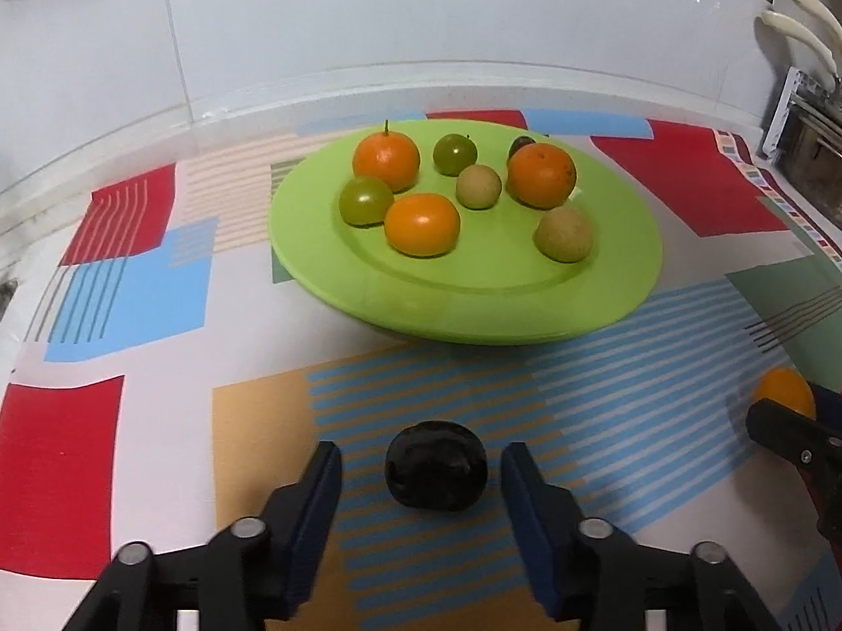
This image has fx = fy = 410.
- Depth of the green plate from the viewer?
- 16.5 cm
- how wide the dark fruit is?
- 3.0 cm
